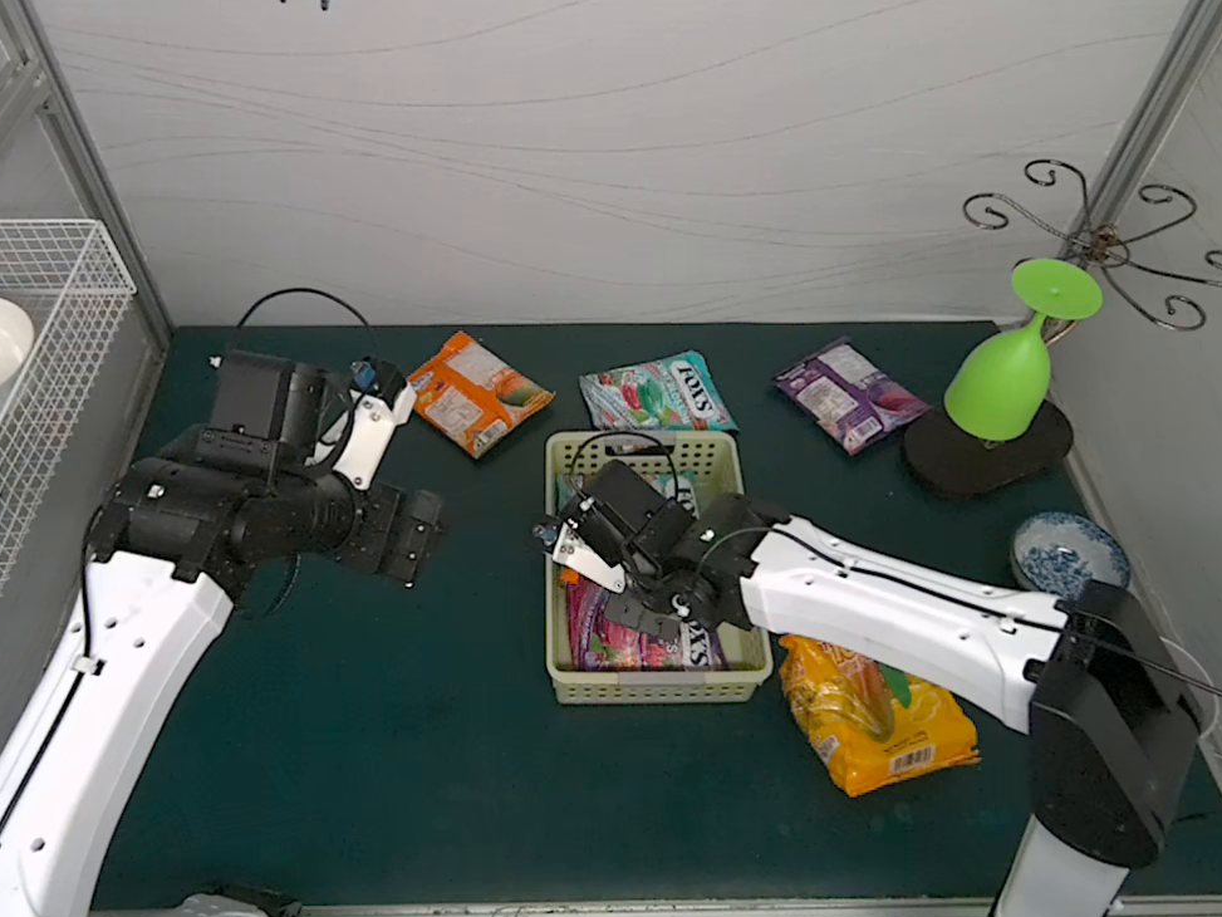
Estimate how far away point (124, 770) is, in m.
0.442
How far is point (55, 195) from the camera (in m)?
1.028
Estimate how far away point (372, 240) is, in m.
1.136
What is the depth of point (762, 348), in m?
1.210
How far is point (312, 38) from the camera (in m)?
0.962
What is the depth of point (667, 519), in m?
0.741
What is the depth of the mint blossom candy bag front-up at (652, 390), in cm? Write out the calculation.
Real span: about 18.2 cm
Opposite edges: (580, 390), (724, 390)
Span in pixels = 724 - 580 = 144 px
Focal length: about 920 px
Depth = focal length * real span / span in pixels = 920 * 18.2 / 144 = 116.3 cm
